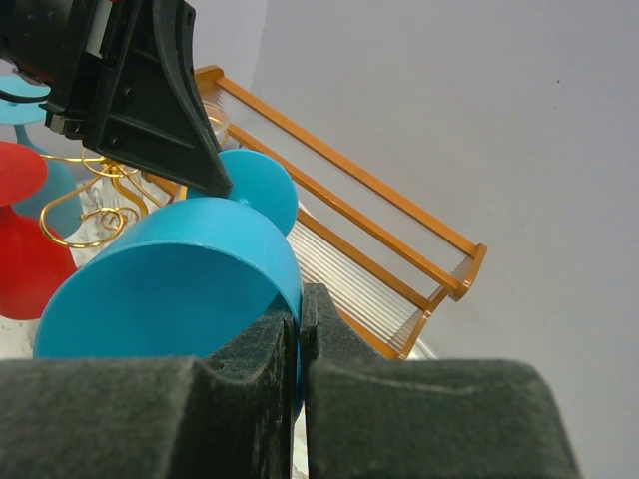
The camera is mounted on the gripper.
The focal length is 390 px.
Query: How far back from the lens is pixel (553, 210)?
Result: 54.4 cm
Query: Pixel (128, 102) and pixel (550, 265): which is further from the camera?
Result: pixel (550, 265)
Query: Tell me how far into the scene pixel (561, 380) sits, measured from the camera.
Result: 60.7 cm
